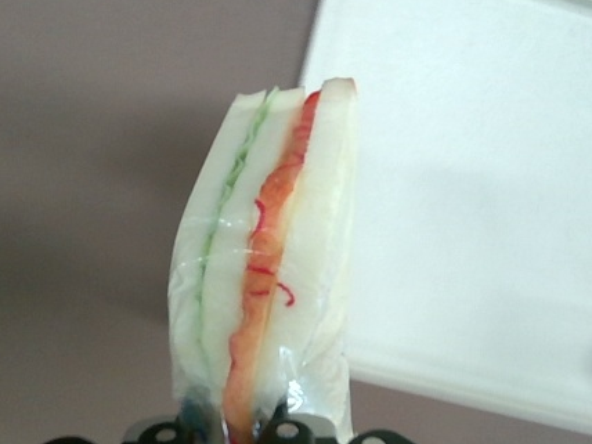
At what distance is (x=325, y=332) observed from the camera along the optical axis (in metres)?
0.15

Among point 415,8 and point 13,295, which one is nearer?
point 415,8

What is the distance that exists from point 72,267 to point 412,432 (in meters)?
0.26

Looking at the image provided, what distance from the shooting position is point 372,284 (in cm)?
35.3

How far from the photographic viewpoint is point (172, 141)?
33.9 cm

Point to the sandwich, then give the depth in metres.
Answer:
(269, 271), 0.155 metres

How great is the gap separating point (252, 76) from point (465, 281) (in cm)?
19.0

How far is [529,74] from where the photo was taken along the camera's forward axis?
0.32m

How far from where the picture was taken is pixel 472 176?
0.33 m

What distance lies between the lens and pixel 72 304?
14.46 inches

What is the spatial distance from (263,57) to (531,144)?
175 mm

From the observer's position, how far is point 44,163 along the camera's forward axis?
0.34 metres

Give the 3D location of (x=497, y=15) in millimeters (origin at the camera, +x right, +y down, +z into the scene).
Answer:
(120, -123, 311)

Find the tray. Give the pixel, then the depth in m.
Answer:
(531, 190), 0.334 m

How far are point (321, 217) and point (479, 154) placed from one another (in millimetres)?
198

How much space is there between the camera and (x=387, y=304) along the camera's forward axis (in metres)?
0.36

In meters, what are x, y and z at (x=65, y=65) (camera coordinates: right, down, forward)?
(-0.141, -0.096, 0.330)

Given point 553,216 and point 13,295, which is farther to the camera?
point 13,295

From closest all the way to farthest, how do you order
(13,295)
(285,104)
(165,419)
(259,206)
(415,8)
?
(165,419)
(259,206)
(285,104)
(415,8)
(13,295)
